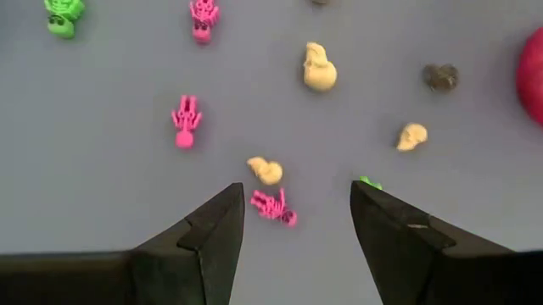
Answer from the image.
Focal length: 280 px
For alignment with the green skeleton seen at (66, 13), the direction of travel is left.
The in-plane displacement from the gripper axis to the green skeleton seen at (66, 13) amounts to 14 centimeters left and 8 centimeters up.
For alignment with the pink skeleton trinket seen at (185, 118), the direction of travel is left.
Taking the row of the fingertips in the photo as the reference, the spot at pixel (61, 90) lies above it.
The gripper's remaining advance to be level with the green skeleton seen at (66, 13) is 9 centimeters.
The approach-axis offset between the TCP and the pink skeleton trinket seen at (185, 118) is 8 centimeters.
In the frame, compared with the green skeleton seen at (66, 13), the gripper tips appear lower.
